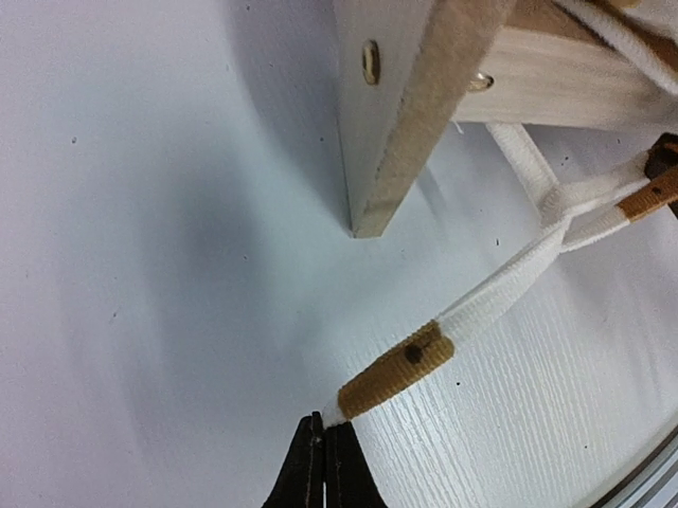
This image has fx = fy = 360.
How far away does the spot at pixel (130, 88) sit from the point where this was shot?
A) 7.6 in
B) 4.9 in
A
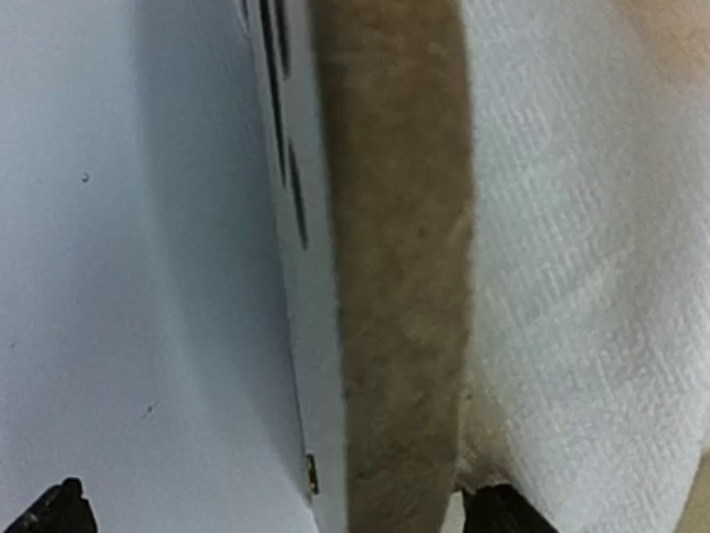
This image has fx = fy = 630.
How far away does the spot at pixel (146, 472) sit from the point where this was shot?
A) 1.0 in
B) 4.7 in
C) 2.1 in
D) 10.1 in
D
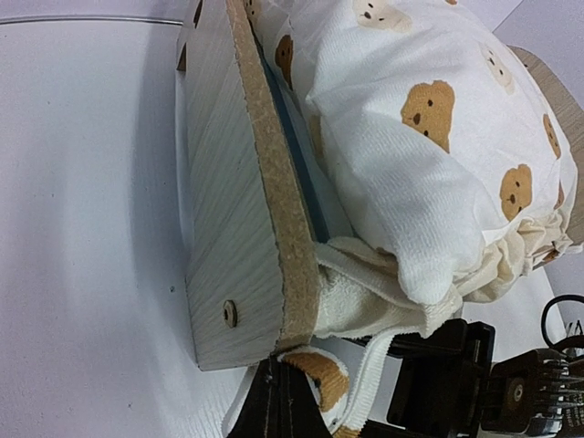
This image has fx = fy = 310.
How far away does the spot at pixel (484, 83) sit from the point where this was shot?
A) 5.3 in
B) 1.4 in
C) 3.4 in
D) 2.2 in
A
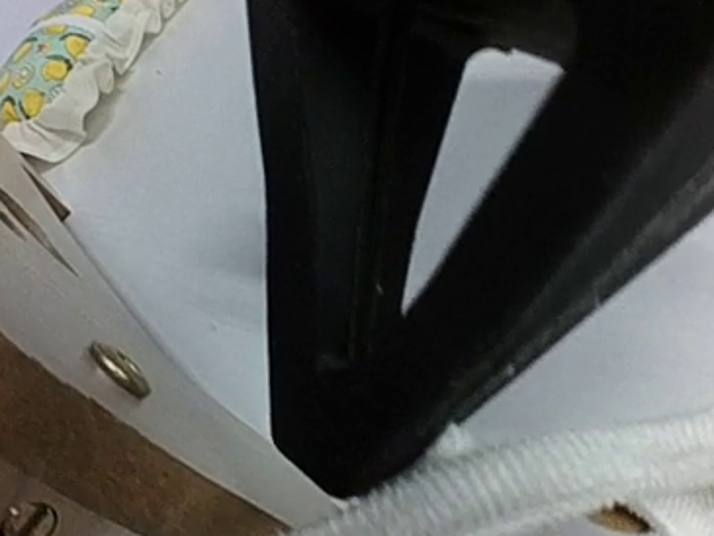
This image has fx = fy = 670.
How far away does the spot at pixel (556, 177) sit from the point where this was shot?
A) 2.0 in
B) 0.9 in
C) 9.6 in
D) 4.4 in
A
